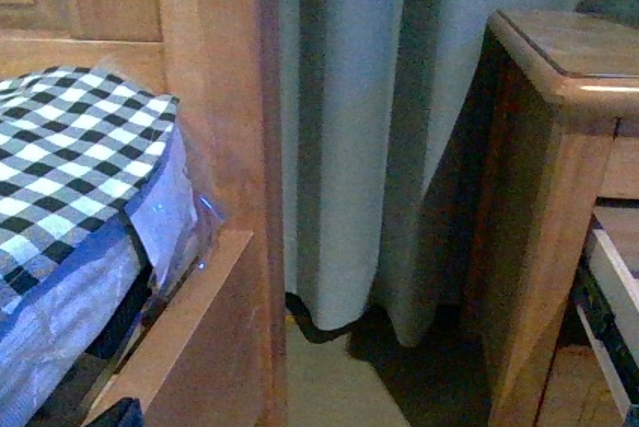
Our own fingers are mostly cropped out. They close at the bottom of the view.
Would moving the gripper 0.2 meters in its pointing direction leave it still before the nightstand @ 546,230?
yes
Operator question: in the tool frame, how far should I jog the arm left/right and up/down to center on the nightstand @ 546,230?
The gripper should go 16.3 centimeters right and 11.9 centimeters down.
